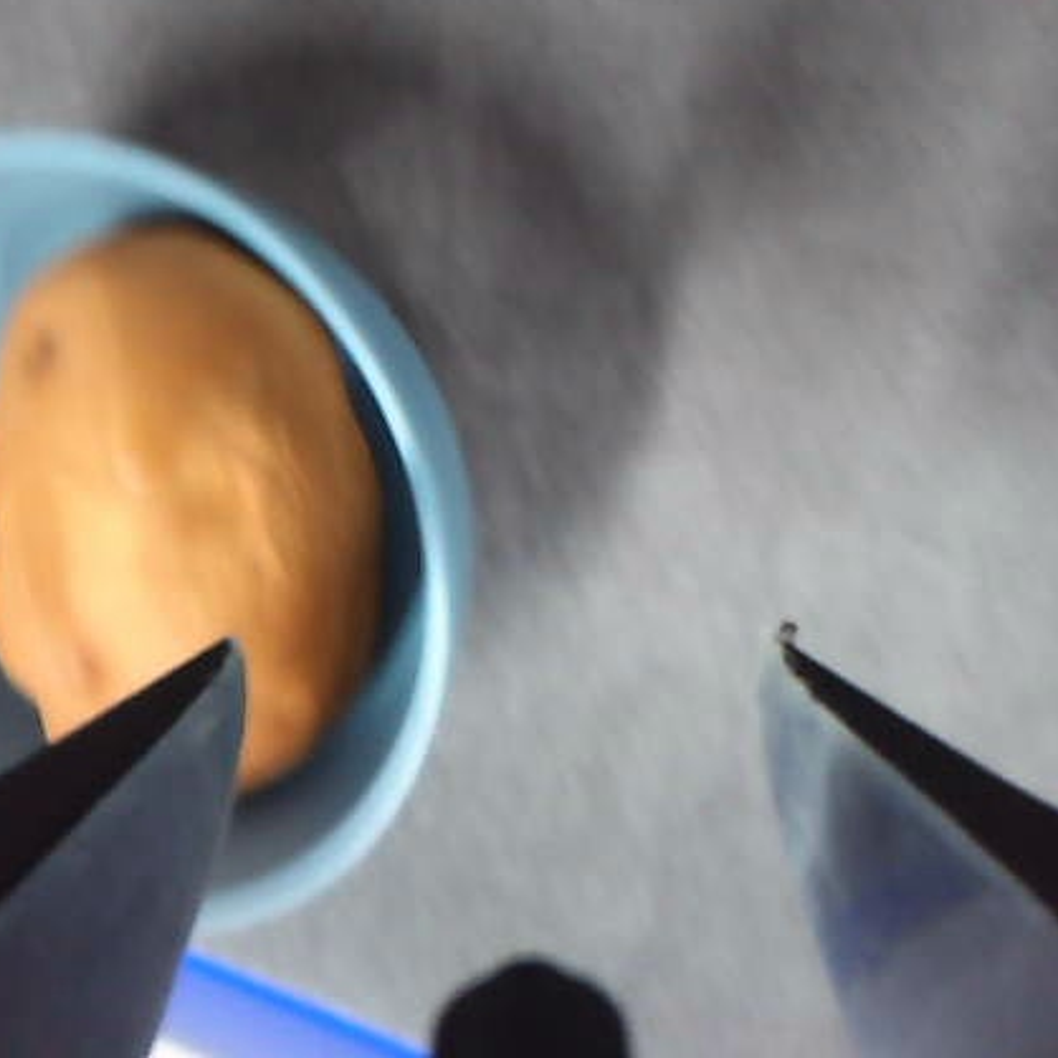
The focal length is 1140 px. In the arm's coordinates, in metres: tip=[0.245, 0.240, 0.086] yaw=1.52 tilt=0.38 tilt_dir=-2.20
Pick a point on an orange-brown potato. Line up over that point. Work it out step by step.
Orange-brown potato: at (183, 499)
Going straight down, the gripper lands at: (648, 527)
Offset right in the picture ≈ -0.058 m
Offset up in the picture ≈ 0.011 m
Picture right, in the arm's axes = (cos(yaw), sin(yaw)) = (cos(1.52), sin(1.52)) = (0.051, 0.999)
Picture up, in the arm's axes = (-sin(yaw), cos(yaw)) = (-0.999, 0.051)
Move = offset right · picture right + offset up · picture up = -0.058 · (0.051, 0.999) + 0.011 · (-0.999, 0.051) = (-0.014, -0.057) m
Target = tip + move = (0.245, 0.240) + (-0.014, -0.057) = (0.231, 0.183) m
Distance to move = √((-0.014)² + (-0.057)²) = 0.059 m
Lined up before moving (within 0.02 m)? 0.059 ≥ 0.02, so no
